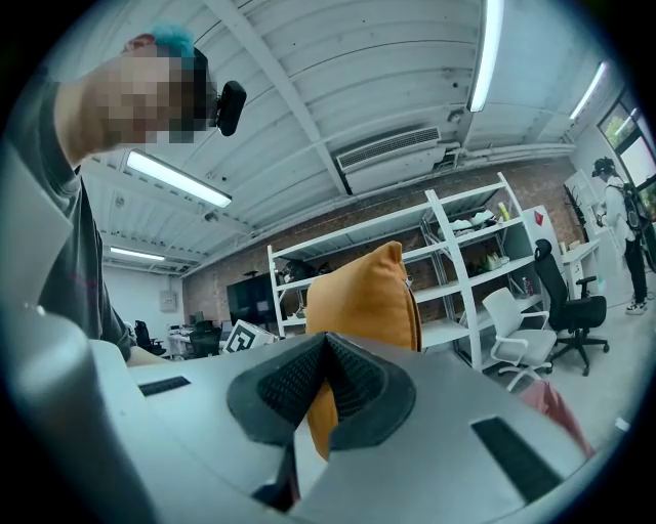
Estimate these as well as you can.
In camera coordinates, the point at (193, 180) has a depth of 117.7 centimeters.
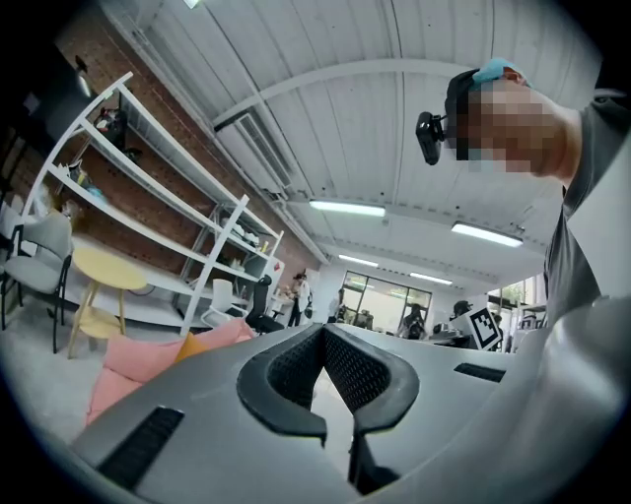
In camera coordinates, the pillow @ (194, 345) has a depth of 48.6 centimeters.
